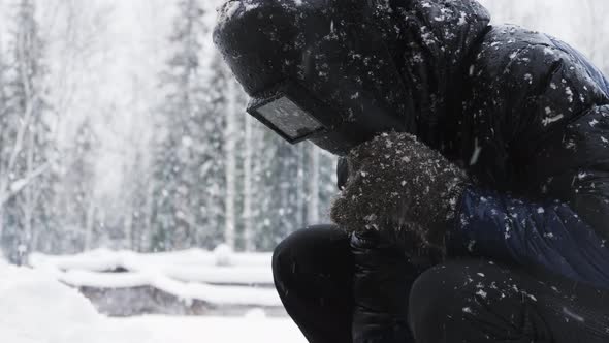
How wide does the dark work glove at (399,189) measure?
a) 0.14 metres b) 0.30 metres
Answer:
a)
Please tell me the depth of the dark work glove at (399,189) as seen from the camera.
a) 0.89 metres b) 1.38 metres
Answer:
b)
Find the distance between the dark visor lens at (289,118) and the camera.
a) 4.74 metres b) 8.44 metres c) 1.49 metres d) 2.66 metres
Answer:
c)
